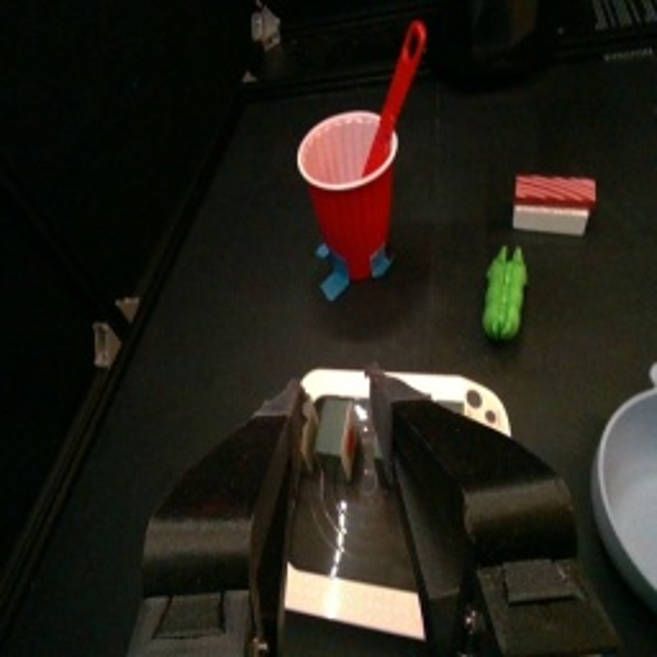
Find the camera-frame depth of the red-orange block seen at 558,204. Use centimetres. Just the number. 44.5
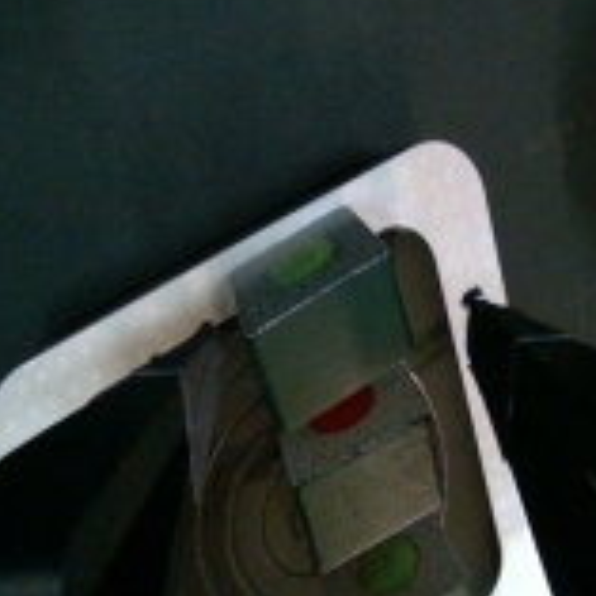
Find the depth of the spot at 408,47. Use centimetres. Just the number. 20.5
